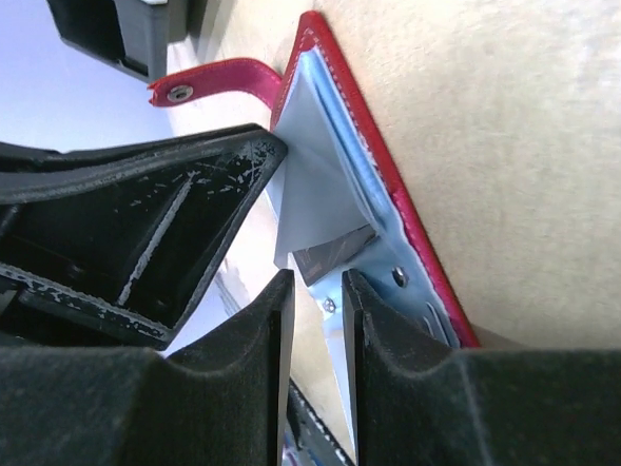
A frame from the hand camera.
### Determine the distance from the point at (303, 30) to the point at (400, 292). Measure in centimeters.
Roughly 8.2 centimeters.

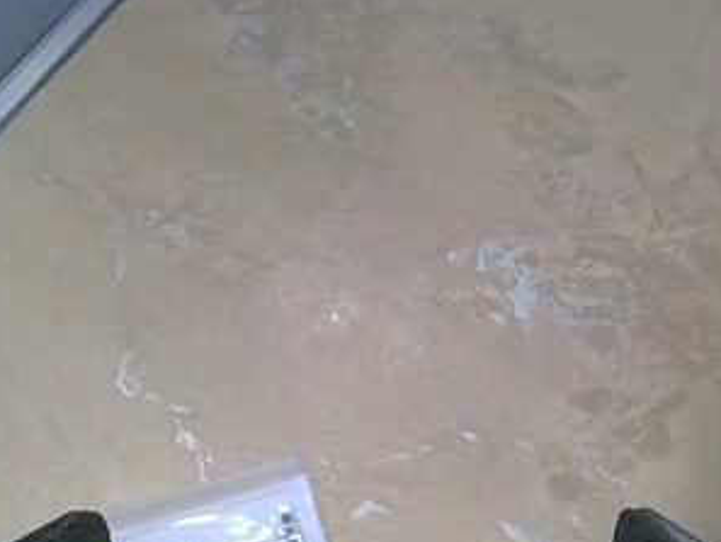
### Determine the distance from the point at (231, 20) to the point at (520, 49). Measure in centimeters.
Roughly 13.4 centimeters.

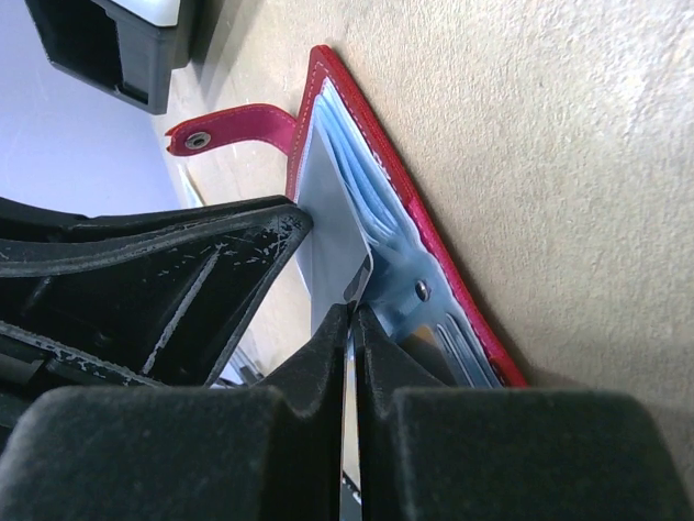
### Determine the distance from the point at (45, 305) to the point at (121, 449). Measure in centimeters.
Roughly 12.2 centimeters.

